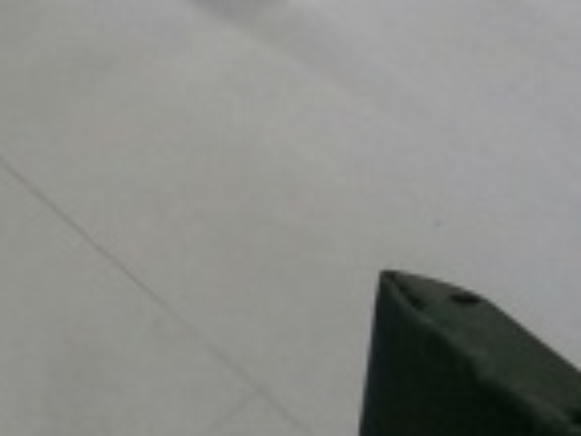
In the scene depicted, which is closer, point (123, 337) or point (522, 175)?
point (123, 337)

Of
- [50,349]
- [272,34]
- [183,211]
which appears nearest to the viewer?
[50,349]

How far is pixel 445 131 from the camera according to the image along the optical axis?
0.229m

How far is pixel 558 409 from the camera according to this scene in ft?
0.250

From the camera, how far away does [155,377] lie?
0.170 m

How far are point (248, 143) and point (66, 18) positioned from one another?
0.238 feet

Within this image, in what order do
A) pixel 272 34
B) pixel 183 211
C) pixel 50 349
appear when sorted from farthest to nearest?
pixel 272 34 → pixel 183 211 → pixel 50 349

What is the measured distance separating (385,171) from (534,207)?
0.033 meters

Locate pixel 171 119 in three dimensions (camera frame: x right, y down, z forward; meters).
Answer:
(-0.030, -0.025, 0.223)

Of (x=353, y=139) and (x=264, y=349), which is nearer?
(x=264, y=349)

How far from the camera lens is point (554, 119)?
0.236m

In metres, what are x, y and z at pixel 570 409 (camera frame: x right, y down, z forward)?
(0.022, 0.016, 0.077)

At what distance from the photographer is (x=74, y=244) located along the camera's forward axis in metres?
0.191

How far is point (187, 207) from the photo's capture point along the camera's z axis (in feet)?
0.665

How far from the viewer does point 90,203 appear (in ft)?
0.656

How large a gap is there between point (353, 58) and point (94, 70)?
0.224 ft

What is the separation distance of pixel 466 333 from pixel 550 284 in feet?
0.377

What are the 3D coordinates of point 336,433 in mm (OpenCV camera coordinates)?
(8, 40, 167)

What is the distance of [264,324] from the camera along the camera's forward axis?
0.598 feet

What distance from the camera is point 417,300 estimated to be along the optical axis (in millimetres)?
96

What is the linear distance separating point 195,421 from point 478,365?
0.091 metres

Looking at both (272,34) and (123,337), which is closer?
(123,337)

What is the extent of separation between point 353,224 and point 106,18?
9.9 centimetres
